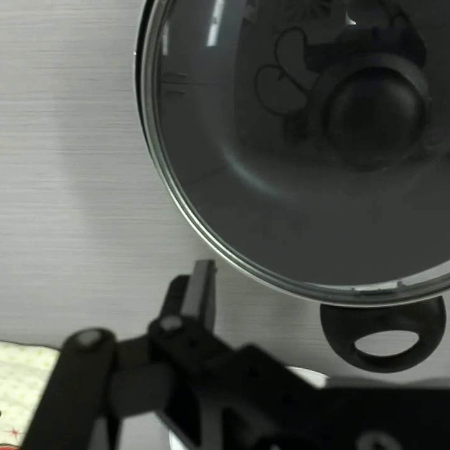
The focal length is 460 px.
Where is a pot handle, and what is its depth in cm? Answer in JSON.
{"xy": [383, 318], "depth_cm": 33.3}
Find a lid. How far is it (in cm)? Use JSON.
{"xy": [352, 212], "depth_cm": 35.4}
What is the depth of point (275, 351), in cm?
48.1
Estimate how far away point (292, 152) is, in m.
0.362
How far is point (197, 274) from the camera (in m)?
0.143
